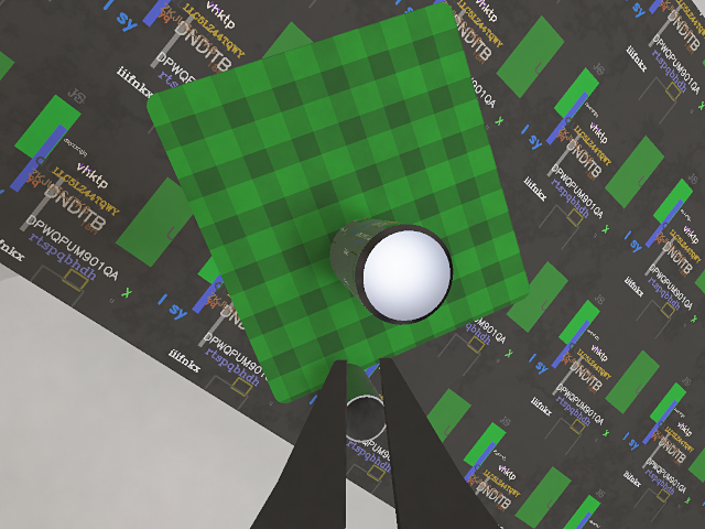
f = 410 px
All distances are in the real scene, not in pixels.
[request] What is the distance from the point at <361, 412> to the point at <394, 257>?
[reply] 18.0 cm
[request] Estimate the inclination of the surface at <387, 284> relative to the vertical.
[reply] 90°
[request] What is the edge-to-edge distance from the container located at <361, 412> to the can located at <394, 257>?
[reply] 7.2 cm
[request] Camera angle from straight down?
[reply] 14°
